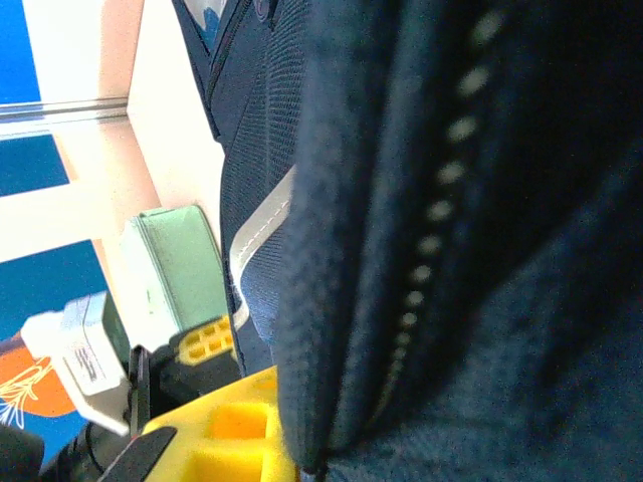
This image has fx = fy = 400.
Between pixel (108, 230) and pixel (236, 198), the more distant from the lens is pixel (108, 230).
The distance from the camera to pixel (164, 113) exceeds that to pixel (73, 458) by 34.1 cm.
The distance from the camera to pixel (473, 453) comes out to 5.6 cm.
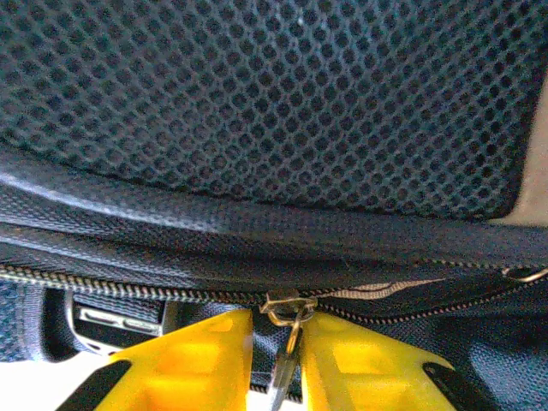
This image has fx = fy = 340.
Between pixel (195, 287) and pixel (32, 383), the more distant from the lens is pixel (32, 383).
The distance from the camera to pixel (89, 371) exceeds that to pixel (232, 351) by 8.3 cm.
The distance from the camera to pixel (121, 366) comes out to 6.2 cm.
